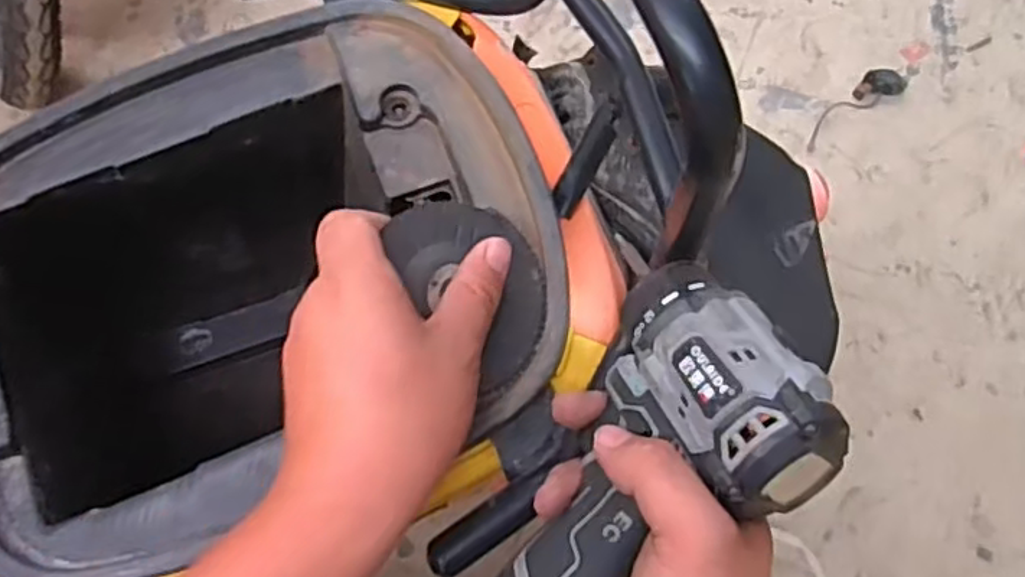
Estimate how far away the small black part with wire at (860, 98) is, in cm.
120.2
